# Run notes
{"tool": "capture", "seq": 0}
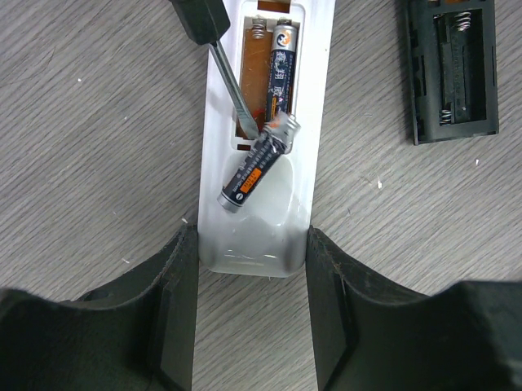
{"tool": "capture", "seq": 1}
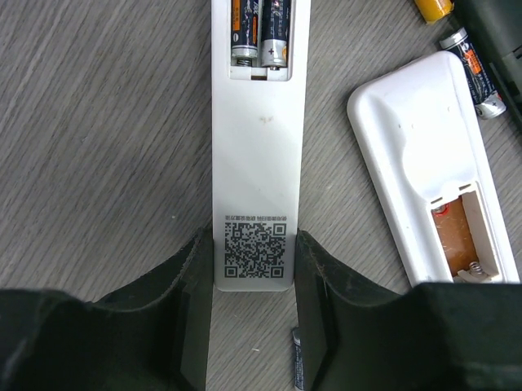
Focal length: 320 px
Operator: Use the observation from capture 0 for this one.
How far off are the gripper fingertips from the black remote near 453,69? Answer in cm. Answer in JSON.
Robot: {"result_cm": 11.5}
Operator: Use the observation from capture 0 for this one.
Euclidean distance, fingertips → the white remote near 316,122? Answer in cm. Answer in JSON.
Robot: {"result_cm": 5.8}
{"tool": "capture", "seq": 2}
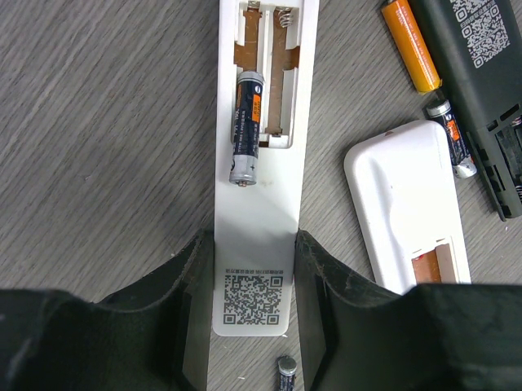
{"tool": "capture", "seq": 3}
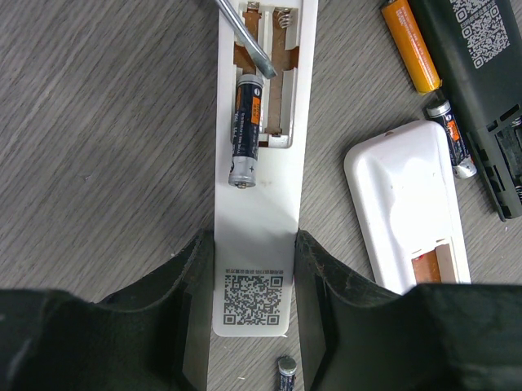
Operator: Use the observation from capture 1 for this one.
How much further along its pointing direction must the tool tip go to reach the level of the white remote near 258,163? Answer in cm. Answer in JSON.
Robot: {"result_cm": 0.7}
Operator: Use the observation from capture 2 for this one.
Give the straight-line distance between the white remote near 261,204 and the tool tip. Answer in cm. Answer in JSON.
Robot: {"result_cm": 2.7}
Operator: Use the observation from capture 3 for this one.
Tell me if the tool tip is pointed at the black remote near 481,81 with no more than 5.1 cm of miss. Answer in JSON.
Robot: {"result": false}
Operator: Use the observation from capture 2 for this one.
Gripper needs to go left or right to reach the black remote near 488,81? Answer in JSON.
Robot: {"result": "right"}
